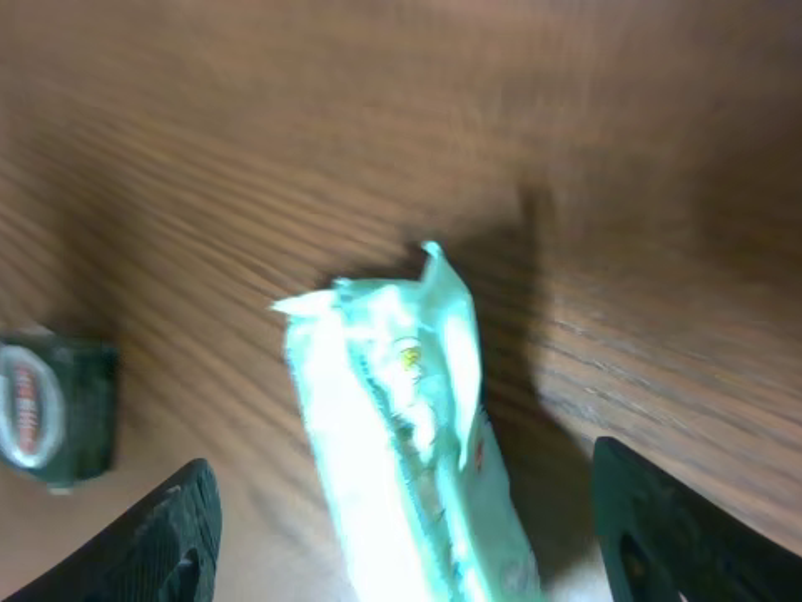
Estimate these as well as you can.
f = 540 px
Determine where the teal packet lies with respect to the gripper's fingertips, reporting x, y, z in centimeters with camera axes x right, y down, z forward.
(-0.2, -2.6, 4.2)

